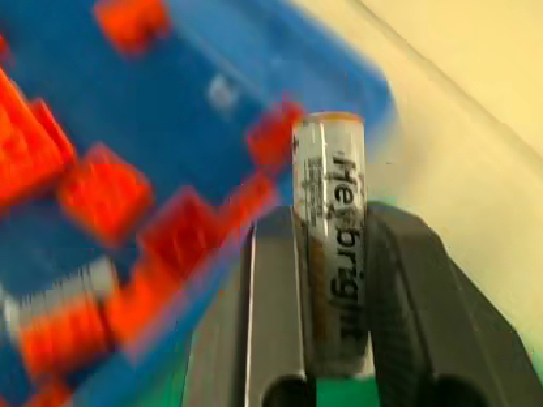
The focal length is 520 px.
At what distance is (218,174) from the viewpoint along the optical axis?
0.23 meters

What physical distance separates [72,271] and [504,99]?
0.749ft

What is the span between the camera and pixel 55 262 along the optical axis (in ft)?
0.69

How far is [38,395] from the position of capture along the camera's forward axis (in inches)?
7.60

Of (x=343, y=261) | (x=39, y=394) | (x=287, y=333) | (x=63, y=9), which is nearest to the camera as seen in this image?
(x=287, y=333)

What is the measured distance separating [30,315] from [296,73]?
161 mm

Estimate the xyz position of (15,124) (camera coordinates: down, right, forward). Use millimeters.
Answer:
(-35, -113, 221)

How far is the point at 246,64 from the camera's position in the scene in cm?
25.0

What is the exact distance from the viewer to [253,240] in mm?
81

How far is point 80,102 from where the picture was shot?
23.3 centimetres

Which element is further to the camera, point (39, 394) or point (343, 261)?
point (39, 394)

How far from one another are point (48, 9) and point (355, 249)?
0.747 ft

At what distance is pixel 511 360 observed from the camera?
63 millimetres

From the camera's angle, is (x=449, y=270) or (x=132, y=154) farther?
(x=132, y=154)

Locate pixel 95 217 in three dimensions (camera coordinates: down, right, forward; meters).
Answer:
(0.006, -0.074, 0.216)

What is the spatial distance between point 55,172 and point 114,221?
3.4 cm

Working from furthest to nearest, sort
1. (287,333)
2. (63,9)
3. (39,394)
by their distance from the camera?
(63,9), (39,394), (287,333)

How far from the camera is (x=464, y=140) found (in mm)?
260

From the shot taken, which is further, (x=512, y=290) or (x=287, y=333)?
(x=512, y=290)

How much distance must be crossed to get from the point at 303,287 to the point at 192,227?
15.0 cm

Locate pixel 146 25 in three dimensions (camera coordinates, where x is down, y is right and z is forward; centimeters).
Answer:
(-8.7, -6.1, 24.7)

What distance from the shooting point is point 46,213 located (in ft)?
0.71

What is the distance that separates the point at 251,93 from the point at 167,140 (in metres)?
0.05
